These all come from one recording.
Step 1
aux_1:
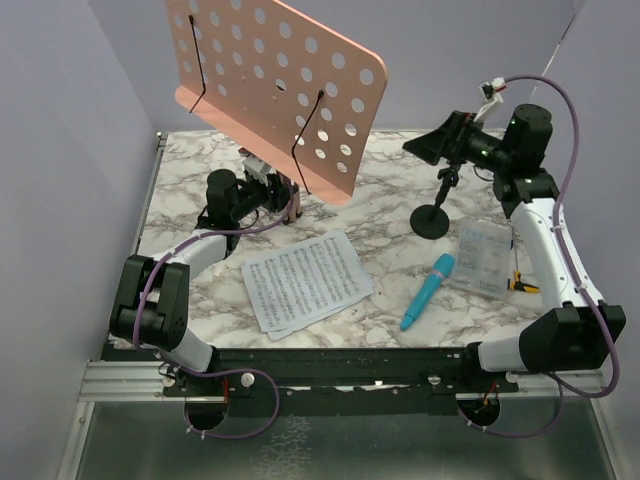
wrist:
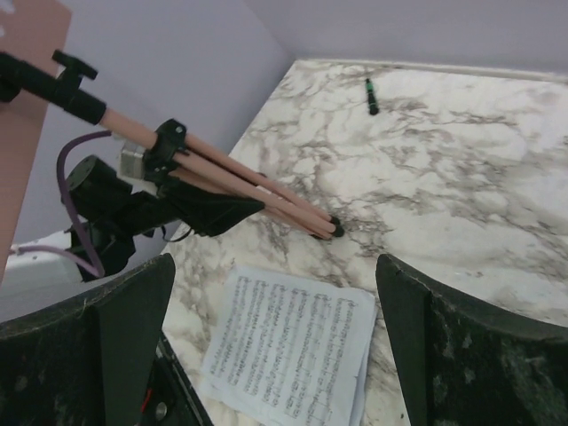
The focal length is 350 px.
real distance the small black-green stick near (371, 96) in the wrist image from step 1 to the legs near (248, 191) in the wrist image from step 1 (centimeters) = 36.5
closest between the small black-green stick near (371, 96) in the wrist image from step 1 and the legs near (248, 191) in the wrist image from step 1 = legs
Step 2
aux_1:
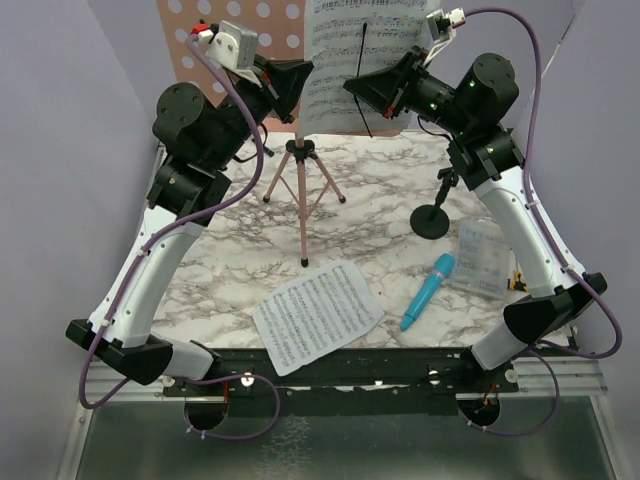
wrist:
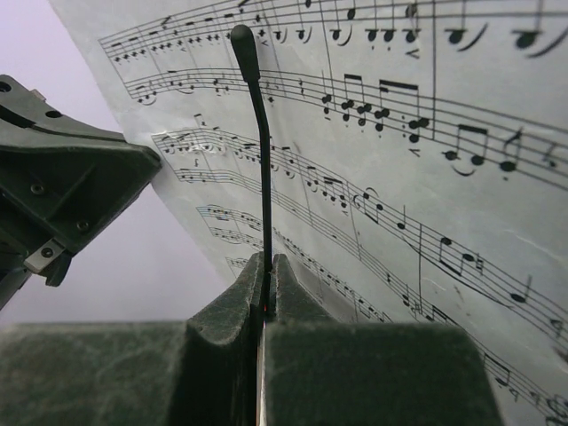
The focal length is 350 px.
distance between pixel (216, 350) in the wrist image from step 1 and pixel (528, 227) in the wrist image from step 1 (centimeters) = 51.5
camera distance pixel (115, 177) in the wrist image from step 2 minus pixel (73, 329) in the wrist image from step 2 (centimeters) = 14.2
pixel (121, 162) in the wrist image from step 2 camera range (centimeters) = 16.9
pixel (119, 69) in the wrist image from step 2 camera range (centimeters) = 14.6
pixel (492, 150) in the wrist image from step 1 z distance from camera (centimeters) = 48.2
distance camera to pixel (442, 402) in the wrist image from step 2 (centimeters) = 2.8
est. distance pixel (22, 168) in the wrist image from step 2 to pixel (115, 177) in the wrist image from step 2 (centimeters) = 5.8
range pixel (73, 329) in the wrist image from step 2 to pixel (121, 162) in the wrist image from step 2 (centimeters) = 15.3
